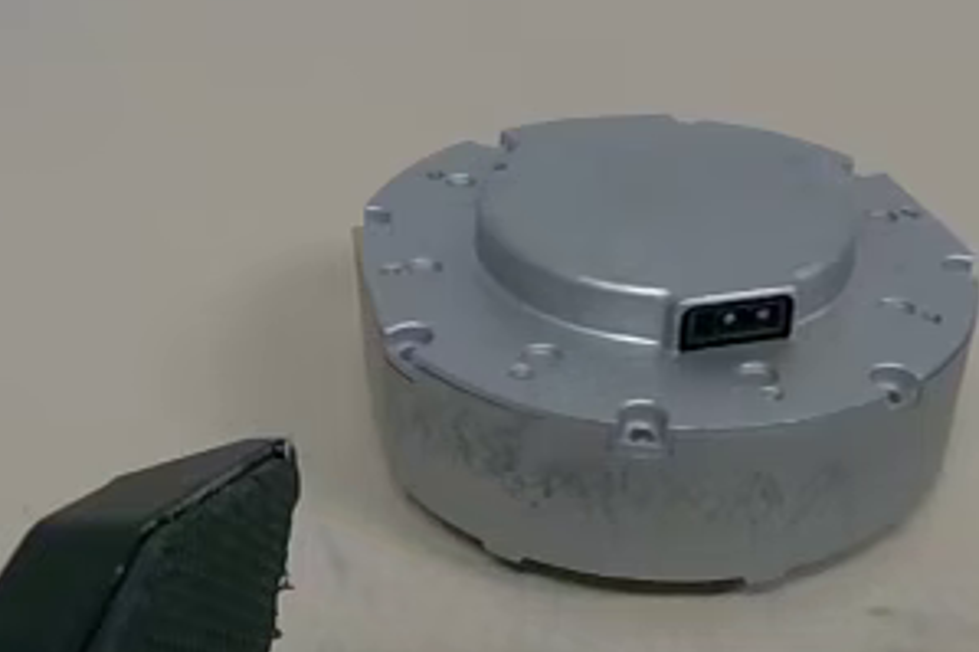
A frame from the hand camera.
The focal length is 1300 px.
* **width of the motor housing in scene (centimetres):** 8.4
* **the lid to the motor housing straight line (centimetres):** 2.4
* **the lid depth estimate (centimetres):** 18.9
